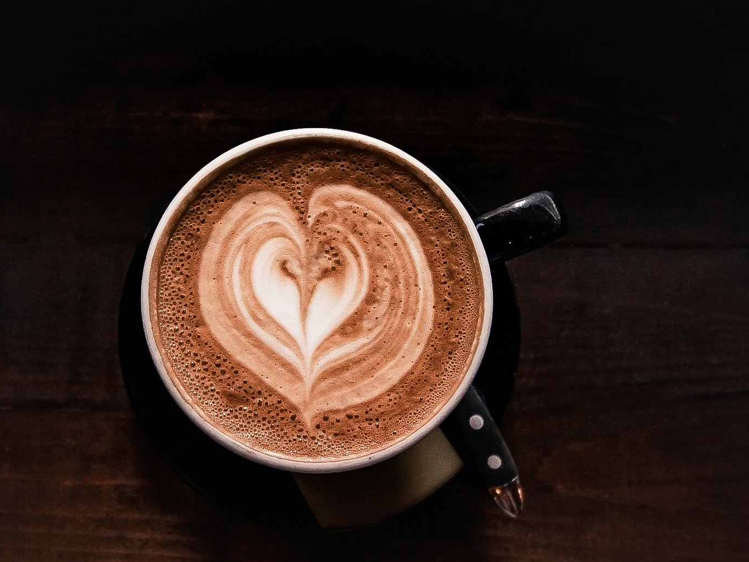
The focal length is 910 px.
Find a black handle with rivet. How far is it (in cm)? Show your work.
Location: (484, 450)
Endpoints: (461, 399), (517, 516)
Apparent size = √((517 - 461)² + (516 - 399)²) = 130 px
Physical size ≈ 3.9 cm
Distance = focal length × physical size / apparent size = 910 × 3.9 / 130 = 27.3 cm
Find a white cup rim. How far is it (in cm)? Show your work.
Location: (169, 227)
Endpoints: (239, 145), (388, 457)
Apparent size = √((388 - 239)² + (457 - 145)²) = 346 px
Physical size ≈ 9.5 cm
Distance = focal length × physical size / apparent size = 910 × 9.5 / 346 = 25.0 cm
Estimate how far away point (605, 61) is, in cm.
31.7
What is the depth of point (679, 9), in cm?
30.4
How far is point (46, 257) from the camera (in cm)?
31.4
